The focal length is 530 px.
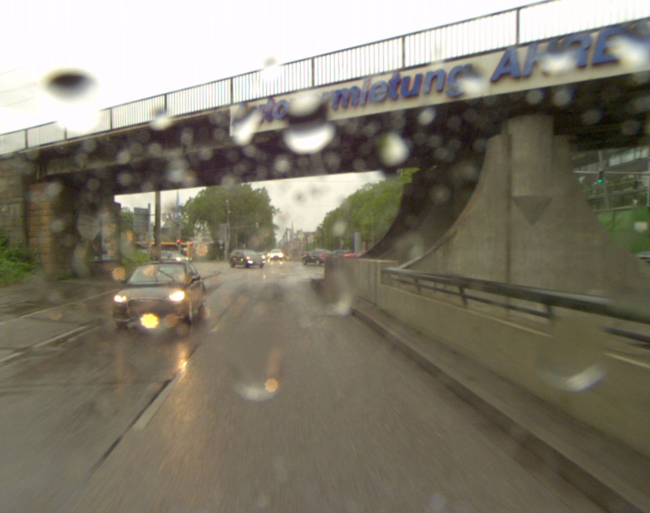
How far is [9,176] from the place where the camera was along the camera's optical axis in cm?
2492

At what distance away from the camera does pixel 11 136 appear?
81.6ft

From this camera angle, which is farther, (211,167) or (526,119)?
(211,167)

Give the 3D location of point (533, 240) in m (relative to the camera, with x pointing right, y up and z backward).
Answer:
(5.11, 0.40, -13.97)

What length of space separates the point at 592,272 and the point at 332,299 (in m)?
7.17

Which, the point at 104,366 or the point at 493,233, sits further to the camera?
the point at 493,233

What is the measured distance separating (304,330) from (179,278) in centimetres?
381

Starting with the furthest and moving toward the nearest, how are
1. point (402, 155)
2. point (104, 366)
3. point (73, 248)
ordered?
point (73, 248) > point (402, 155) > point (104, 366)

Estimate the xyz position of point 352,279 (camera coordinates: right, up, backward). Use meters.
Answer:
(0.73, -0.69, -16.26)

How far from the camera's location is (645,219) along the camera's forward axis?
27428 millimetres

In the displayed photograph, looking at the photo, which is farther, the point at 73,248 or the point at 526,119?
the point at 73,248

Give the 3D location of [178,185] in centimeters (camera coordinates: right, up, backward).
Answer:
(-890, 421, -3118)

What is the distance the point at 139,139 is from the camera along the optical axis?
2115cm

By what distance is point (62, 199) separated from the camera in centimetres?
2462

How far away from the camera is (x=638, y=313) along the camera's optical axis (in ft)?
46.9

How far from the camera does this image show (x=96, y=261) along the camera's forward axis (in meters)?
29.2

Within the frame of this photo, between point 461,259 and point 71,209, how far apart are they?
66.4 feet

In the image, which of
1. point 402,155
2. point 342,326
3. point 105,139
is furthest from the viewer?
point 402,155

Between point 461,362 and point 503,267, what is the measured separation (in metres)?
7.63

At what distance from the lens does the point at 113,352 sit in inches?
356

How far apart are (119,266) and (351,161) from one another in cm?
1823

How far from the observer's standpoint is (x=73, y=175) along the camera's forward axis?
26.2 meters

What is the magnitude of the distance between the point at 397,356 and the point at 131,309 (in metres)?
5.75
